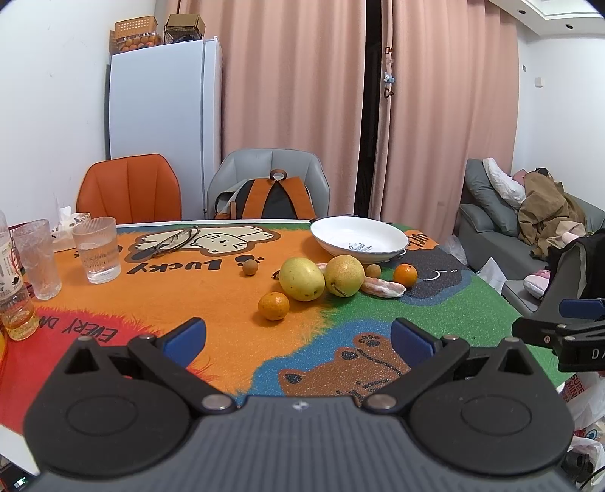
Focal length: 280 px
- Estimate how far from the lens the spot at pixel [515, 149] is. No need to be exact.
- 1.97 metres
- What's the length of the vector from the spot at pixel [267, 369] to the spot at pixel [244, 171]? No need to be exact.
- 0.92 metres
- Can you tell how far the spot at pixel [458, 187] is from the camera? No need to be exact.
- 1.97 metres
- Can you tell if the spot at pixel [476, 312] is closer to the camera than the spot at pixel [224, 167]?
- yes
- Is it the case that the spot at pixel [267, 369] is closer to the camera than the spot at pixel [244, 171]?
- yes
